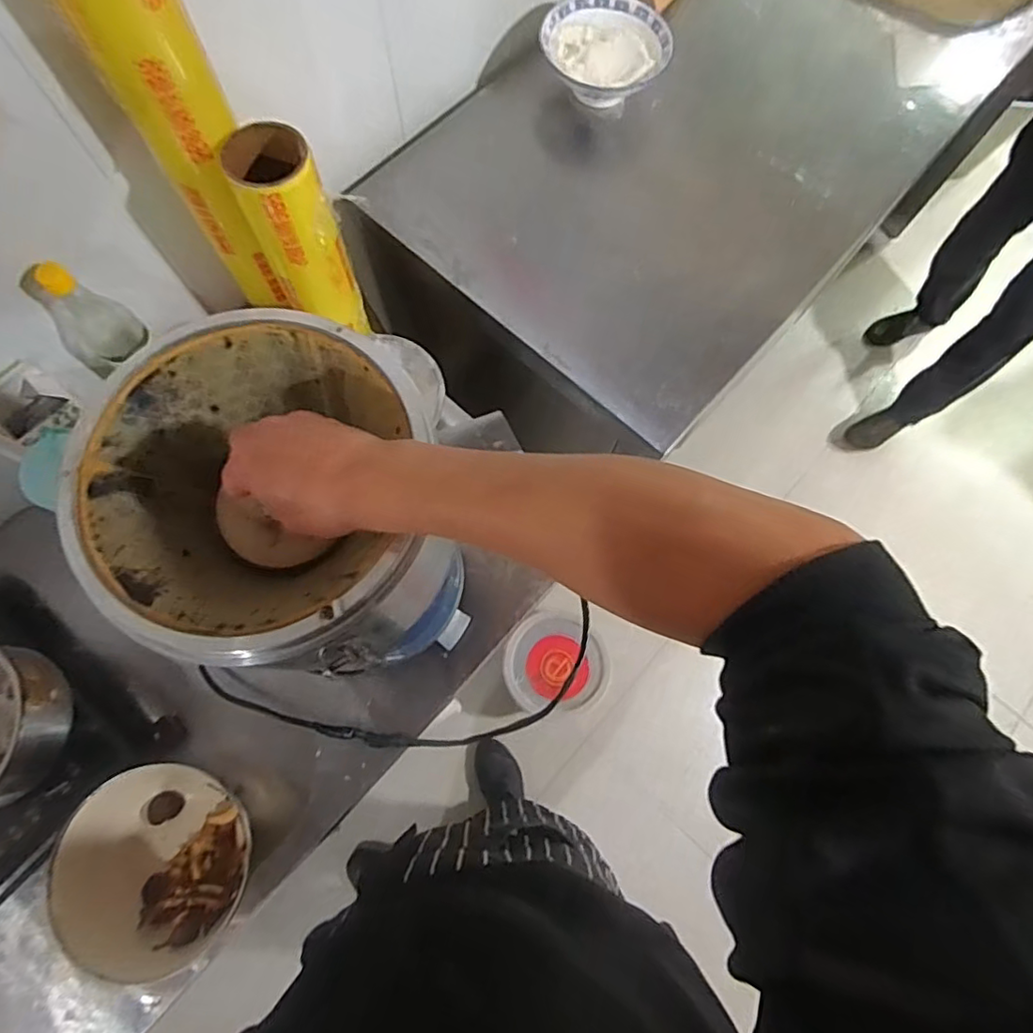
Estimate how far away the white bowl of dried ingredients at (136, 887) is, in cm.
64.0
